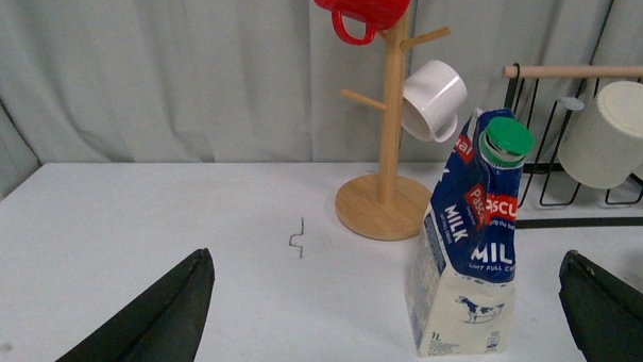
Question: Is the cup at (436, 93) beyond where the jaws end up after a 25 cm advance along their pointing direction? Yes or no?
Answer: yes

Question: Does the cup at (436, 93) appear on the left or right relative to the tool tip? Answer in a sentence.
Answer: The side of the gripper that the cup at (436, 93) is on is the right.

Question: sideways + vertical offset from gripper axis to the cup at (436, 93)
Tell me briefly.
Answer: Move 9.7 cm right and 9.6 cm down.

